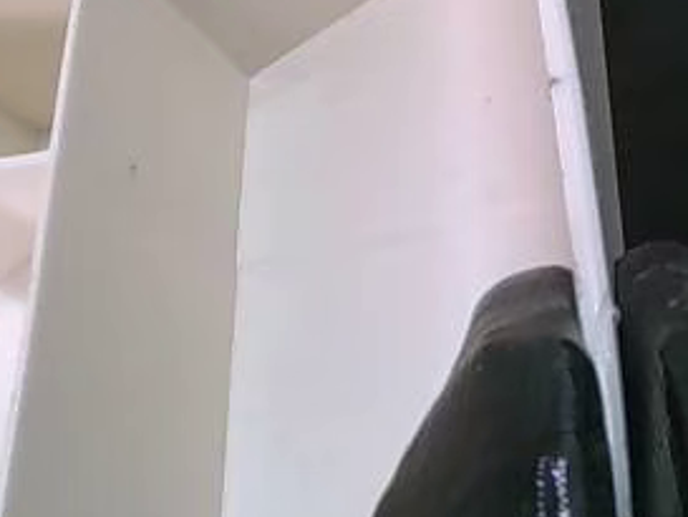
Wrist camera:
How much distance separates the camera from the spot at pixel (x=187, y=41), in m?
0.176 m
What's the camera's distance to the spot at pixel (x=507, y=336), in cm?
7.5 cm
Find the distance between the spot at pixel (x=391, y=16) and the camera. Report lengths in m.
0.165 m
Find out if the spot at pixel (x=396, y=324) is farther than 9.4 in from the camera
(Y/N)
N
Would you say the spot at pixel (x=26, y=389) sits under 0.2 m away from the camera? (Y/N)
Y
